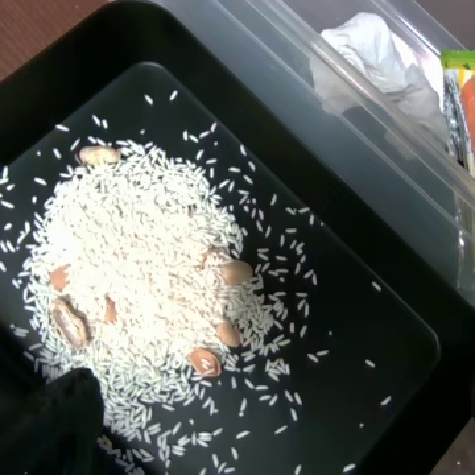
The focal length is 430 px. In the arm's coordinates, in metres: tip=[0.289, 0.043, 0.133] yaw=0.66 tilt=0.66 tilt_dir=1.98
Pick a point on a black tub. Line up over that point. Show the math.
Black tub: pixel (408, 327)
Where the gripper would land: (232, 346)
Gap right in the image ≈ 0.101 m
Gap up in the image ≈ 0.011 m
Image right, in the arm's axes = (cos(yaw), sin(yaw)) = (cos(0.66), sin(0.66)) = (0.790, 0.613)
Image up, in the arm's axes = (-sin(yaw), cos(yaw)) = (-0.613, 0.790)
Move = gap right * image right + gap up * image up = 0.101 * (0.790, 0.613) + 0.011 * (-0.613, 0.790) = (0.073, 0.071) m
New position = tip + move = (0.289, 0.043) + (0.073, 0.071) = (0.362, 0.114) m
Distance to move = sqrt(0.073^2 + 0.071^2) = 0.102 m
Lined up already (within 0.02 m)? 0.102 >= 0.02, so no
